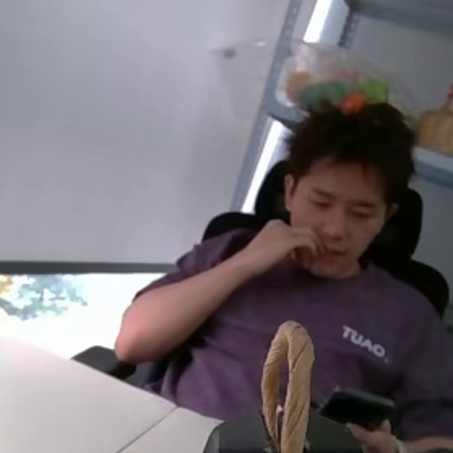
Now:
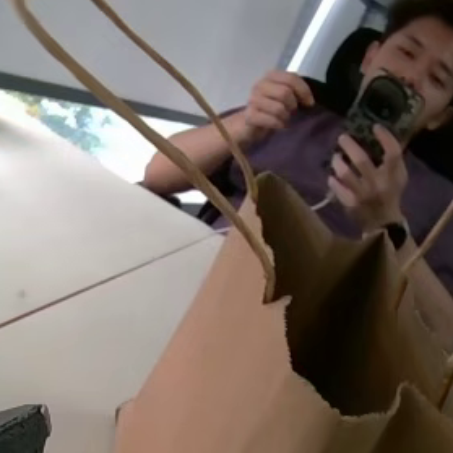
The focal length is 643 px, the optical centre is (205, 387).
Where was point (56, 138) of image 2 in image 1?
[4, 330]
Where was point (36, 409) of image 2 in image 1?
on the gripper
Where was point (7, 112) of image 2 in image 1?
out of view
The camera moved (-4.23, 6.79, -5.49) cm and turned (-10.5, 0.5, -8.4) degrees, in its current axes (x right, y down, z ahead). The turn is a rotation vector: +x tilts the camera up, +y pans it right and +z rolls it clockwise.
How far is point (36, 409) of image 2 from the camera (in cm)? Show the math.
Same point in image 1: it moves with the camera, so can't triangulate
Depth by eye ~ 9.8 cm
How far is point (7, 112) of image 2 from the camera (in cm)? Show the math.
Same point in image 1: out of view, so can't triangulate
Depth by eye ~ 74.0 cm
